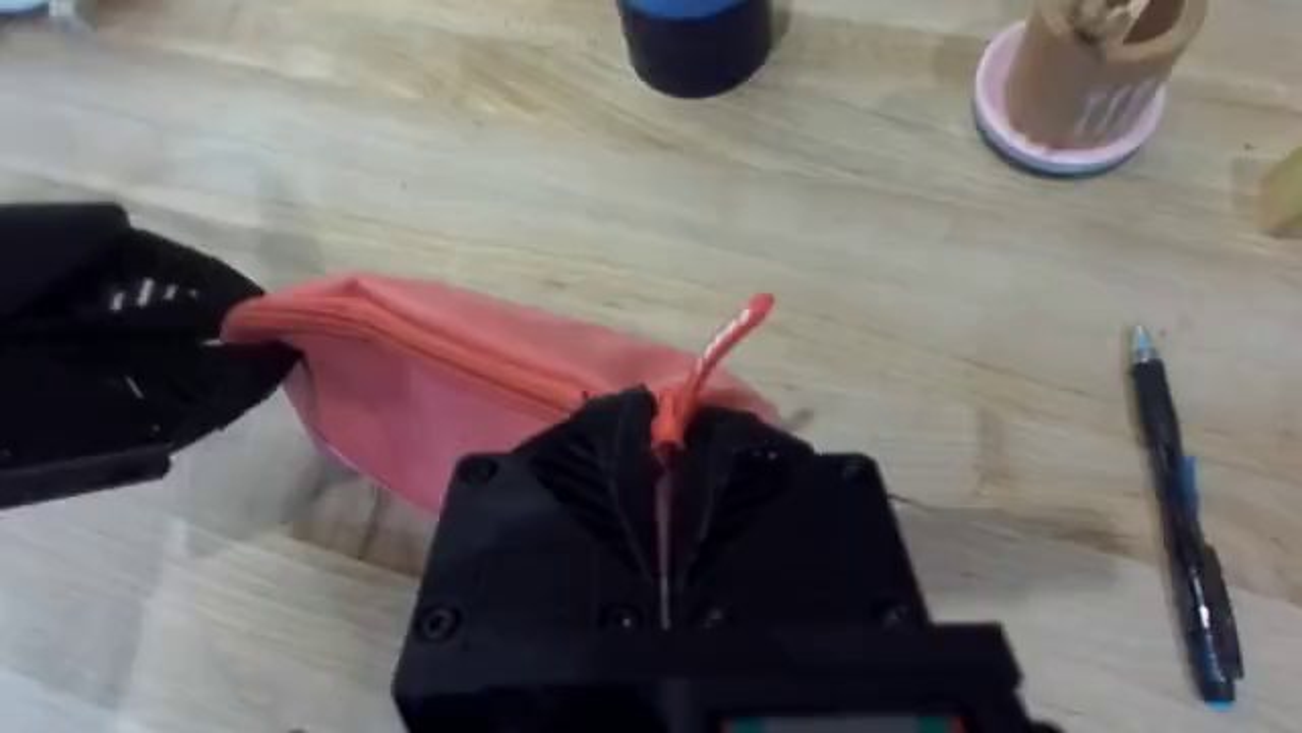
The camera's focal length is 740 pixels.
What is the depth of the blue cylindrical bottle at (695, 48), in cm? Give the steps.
Physical span ≈ 6.8 cm
Edge pixels: (629, 48), (767, 48)
Apparent span = 767 − 629 = 138 px
Distance = focal length × physical span ÷ apparent span = 740 × 6.8 ÷ 138 = 36.5 cm
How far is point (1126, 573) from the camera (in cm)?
29.2
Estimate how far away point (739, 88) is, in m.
0.377
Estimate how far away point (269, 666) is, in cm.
32.3
